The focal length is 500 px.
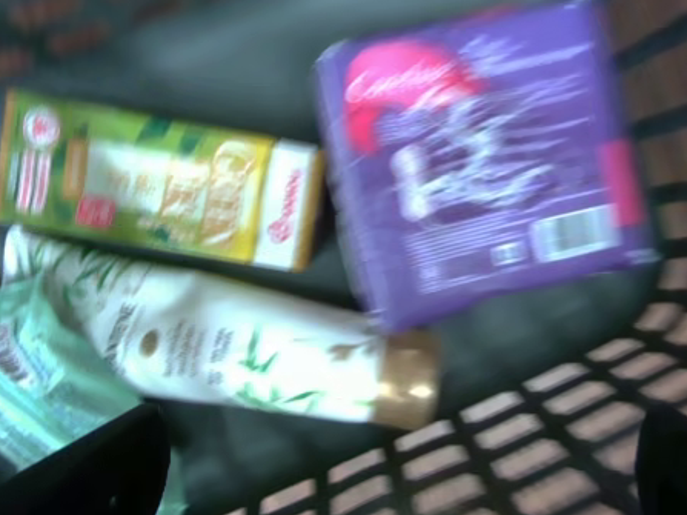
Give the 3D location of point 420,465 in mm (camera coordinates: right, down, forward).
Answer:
(35, 94, 223)

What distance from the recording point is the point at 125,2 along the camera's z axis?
21.8 cm

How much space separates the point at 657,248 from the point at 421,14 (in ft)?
0.573

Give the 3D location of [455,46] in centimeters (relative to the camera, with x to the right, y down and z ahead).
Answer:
(4.6, -8.6, 19.8)

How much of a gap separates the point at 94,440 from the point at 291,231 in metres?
0.146

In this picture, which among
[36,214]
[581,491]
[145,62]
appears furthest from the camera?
[145,62]

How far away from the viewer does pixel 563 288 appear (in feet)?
0.853

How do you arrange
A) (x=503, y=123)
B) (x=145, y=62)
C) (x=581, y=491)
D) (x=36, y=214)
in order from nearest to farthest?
(x=581, y=491) < (x=503, y=123) < (x=36, y=214) < (x=145, y=62)

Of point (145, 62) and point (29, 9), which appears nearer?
point (29, 9)

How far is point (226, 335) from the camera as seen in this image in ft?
0.750

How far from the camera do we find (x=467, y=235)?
0.671 ft

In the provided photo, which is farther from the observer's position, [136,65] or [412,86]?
[136,65]

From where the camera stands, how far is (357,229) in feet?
0.695

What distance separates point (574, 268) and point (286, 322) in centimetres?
12.9

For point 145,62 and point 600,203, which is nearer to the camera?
point 600,203

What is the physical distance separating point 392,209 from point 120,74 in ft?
0.495

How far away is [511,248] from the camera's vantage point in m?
0.205

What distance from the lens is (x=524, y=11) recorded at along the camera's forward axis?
197mm

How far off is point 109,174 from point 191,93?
0.197 feet

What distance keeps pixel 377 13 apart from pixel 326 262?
12.6 centimetres

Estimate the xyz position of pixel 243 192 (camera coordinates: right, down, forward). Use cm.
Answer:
(-4.2, -2.8, 22.0)

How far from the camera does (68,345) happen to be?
0.719 ft

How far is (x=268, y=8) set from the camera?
9.62 inches
